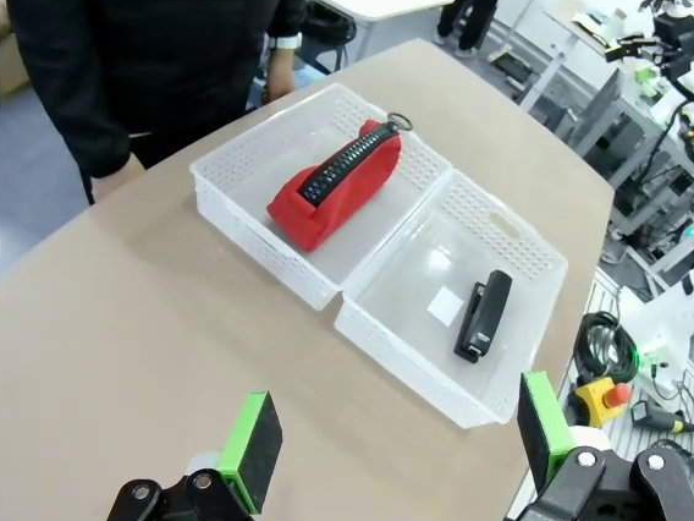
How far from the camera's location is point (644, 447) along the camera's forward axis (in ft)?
2.305

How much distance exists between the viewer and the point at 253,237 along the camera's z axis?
0.468 meters

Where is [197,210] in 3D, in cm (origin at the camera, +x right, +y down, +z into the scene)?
(-18.2, -6.0, 51.7)

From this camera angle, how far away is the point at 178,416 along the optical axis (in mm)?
385

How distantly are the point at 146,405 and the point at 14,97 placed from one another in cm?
209.5

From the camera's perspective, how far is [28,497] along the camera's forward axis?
28.7 cm

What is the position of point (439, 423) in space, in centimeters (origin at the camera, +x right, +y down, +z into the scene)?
(10.3, 18.2, 46.7)

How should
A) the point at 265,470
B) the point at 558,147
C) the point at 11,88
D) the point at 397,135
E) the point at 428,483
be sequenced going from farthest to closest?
1. the point at 11,88
2. the point at 558,147
3. the point at 397,135
4. the point at 428,483
5. the point at 265,470

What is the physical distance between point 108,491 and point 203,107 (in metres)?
0.545

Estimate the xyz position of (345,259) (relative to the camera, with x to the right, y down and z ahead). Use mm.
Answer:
(-2, -1, 548)

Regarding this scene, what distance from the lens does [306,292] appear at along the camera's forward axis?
1.575 ft

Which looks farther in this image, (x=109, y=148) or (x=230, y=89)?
(x=230, y=89)

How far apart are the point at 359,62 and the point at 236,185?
0.437 metres

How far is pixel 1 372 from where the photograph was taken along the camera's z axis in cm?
33.6

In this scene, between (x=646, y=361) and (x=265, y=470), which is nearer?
(x=265, y=470)

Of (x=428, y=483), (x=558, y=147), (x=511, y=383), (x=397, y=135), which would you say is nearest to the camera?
(x=428, y=483)

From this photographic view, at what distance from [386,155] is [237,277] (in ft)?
0.832

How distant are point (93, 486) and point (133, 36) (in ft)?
1.604

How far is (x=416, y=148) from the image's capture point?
24.29 inches

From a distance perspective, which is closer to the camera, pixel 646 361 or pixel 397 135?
pixel 397 135

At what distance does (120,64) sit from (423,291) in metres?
0.493

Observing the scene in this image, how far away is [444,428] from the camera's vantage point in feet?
1.527

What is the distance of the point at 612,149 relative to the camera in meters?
2.281
